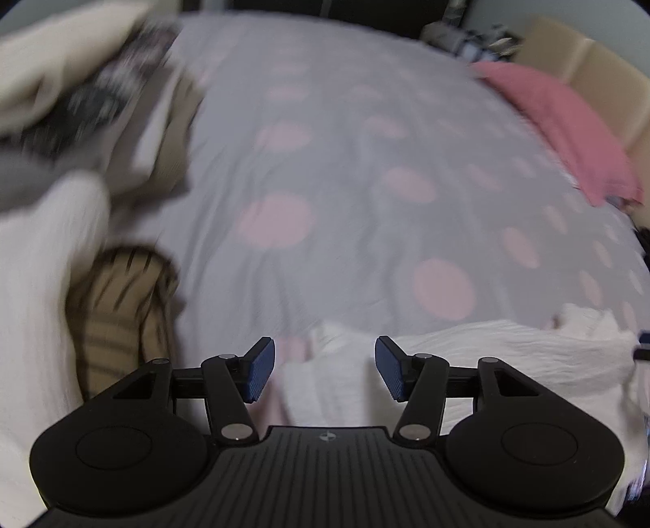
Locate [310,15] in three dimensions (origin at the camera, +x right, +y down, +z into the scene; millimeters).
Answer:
(-99, -1568, 1345)

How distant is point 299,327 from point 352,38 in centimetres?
96.7

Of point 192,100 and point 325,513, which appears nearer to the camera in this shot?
point 325,513

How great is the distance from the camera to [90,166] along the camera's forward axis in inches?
6.69

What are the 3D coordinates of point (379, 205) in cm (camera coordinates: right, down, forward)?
(5.6, -7.4, 32.0)

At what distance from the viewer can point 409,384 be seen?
0.327 feet

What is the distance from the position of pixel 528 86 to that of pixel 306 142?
2.907ft

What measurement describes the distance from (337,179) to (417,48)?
1.028 m

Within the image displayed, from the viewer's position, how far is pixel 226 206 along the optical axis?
0.268m

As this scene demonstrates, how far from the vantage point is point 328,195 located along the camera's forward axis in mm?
309

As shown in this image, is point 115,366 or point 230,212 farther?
point 230,212

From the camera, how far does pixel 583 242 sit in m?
0.429

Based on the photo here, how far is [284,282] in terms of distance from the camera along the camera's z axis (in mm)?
241

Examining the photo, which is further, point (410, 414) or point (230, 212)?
point (230, 212)

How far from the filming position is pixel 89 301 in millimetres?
107

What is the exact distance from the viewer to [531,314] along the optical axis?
0.293 meters

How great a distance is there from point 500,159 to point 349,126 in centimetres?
31.6

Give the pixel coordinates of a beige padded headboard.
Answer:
(589, 73)
